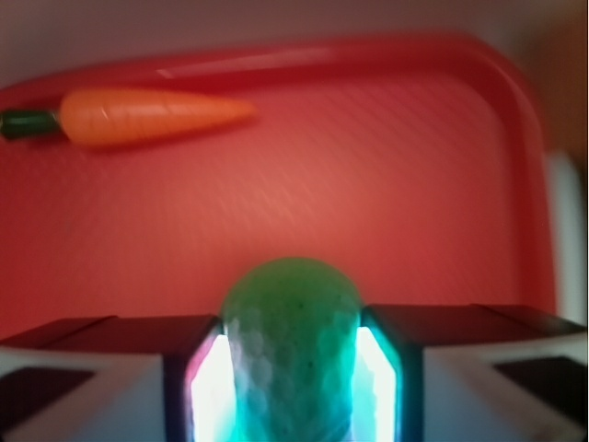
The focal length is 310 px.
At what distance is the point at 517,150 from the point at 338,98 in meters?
0.108

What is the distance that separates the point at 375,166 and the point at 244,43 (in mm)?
93

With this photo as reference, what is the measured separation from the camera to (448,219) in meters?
0.167

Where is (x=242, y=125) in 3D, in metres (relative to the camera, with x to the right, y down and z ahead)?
(-0.020, -0.052, 0.159)

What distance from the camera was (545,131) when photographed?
0.154 meters

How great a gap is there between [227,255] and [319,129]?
83 mm

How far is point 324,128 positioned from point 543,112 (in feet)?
0.403

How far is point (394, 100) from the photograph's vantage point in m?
0.163

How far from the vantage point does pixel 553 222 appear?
15.8 centimetres

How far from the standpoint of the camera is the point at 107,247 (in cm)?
15.8

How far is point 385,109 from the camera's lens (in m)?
0.163

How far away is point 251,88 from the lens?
0.520 ft

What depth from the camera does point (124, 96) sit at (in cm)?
14.0

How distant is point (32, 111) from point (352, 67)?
0.550 feet

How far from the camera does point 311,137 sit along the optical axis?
161mm

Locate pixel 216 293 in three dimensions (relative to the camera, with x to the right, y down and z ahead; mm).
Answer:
(-34, 36, 162)

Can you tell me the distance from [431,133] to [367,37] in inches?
2.42

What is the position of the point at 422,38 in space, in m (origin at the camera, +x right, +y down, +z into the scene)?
(0.074, -0.097, 0.150)
